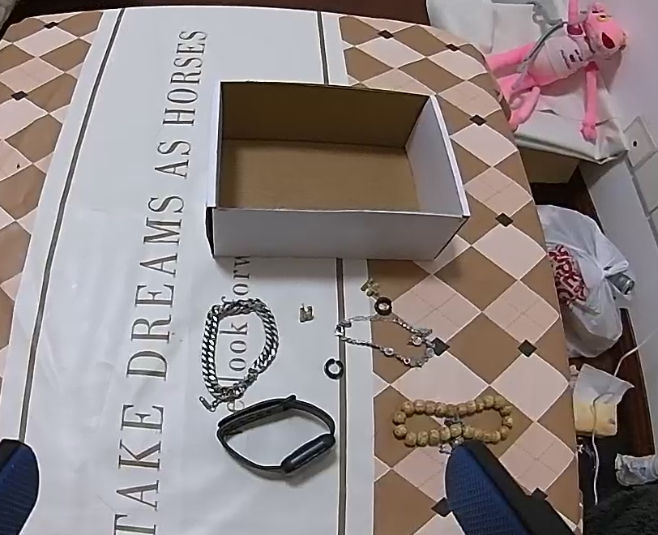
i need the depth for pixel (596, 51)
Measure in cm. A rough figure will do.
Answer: 82
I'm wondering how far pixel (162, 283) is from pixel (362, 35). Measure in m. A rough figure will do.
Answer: 0.36
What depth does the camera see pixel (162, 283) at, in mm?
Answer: 353
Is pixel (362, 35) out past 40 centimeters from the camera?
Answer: yes
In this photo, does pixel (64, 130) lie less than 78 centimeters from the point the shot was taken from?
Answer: yes
